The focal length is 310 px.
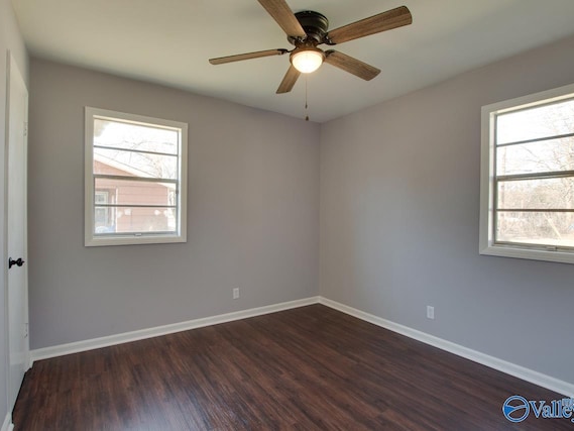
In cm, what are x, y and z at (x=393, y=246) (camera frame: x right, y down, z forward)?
(124, 36, 363)

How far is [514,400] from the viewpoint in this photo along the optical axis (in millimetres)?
2292

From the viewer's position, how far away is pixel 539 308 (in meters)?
2.54

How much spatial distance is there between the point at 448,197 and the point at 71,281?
3733 millimetres

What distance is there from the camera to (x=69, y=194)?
9.25 ft

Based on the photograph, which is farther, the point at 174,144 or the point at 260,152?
the point at 260,152

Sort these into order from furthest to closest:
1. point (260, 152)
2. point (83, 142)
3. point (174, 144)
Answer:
point (260, 152) > point (174, 144) > point (83, 142)

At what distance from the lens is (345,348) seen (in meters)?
3.08

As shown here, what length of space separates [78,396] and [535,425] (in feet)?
10.3

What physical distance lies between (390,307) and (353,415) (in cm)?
177

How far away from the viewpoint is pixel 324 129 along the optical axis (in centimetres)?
456

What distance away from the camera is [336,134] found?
4.37 m

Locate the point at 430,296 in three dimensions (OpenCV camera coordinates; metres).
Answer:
(1.50, 0.84, 3.27)

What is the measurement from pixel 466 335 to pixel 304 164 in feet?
9.22

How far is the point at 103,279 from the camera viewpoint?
9.82ft

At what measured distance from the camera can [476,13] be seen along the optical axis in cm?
210

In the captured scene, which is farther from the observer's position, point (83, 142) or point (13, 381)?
point (83, 142)

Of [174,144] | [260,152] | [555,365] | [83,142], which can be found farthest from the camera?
[260,152]

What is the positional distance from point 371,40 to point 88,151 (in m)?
2.71

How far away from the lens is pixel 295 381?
2.47 m

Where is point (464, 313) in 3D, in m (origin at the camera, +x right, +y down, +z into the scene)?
(1.69, 0.93, 2.99)

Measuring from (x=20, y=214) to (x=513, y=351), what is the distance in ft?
13.7
